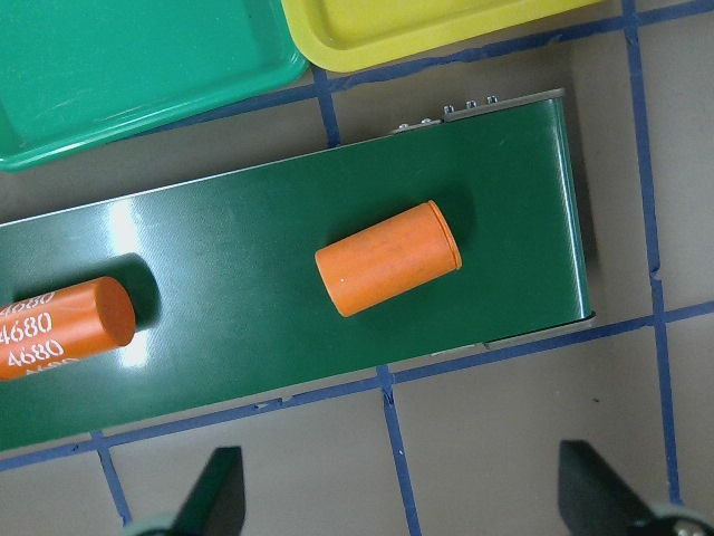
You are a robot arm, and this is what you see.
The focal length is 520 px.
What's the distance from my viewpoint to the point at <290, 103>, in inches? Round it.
15 in

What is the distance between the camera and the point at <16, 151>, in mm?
368 mm

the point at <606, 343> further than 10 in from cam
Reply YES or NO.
YES

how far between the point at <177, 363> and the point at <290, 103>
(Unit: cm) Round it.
20 cm

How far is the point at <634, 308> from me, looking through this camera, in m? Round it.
0.43 m

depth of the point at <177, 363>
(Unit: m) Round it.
0.35 m

